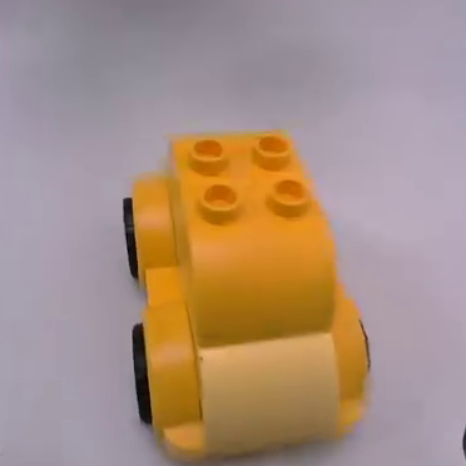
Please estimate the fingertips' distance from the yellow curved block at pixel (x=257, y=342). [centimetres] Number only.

2.6

